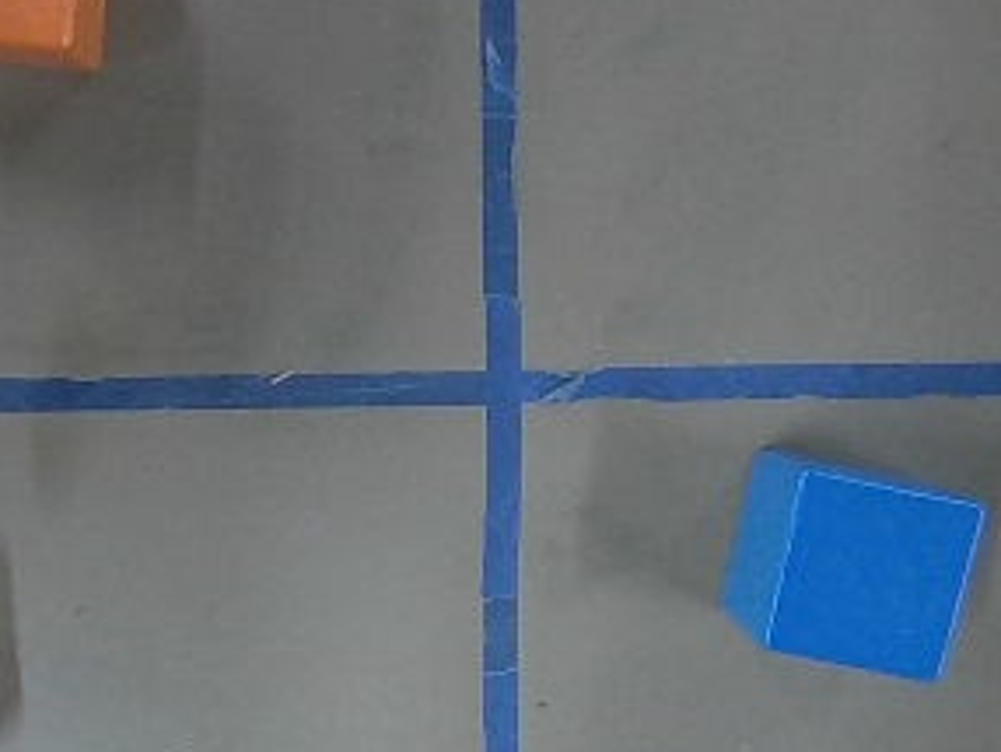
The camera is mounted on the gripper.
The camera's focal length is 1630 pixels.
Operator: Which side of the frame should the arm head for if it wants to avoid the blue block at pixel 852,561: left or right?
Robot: left
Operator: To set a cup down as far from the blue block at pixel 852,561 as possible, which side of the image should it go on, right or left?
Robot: left
